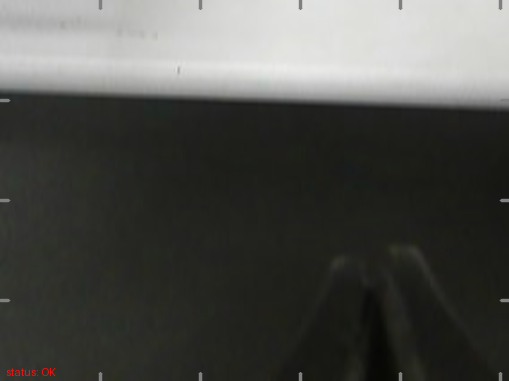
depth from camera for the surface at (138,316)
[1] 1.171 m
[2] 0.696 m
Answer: 1
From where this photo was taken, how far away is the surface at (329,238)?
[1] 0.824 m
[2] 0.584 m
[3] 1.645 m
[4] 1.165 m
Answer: 4
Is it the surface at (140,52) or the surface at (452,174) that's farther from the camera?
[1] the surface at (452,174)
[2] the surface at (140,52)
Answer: 1
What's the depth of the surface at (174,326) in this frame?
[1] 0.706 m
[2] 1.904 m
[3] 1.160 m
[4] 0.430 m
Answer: 3
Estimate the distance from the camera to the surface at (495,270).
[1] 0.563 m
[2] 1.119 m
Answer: 2
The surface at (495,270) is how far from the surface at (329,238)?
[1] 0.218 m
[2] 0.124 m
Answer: 1
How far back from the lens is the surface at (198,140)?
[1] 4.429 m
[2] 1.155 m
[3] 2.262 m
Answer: 2
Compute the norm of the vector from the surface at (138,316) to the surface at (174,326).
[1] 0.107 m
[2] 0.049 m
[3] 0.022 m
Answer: 2
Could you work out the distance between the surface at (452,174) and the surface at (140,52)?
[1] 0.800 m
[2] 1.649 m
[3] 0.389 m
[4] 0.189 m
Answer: 1
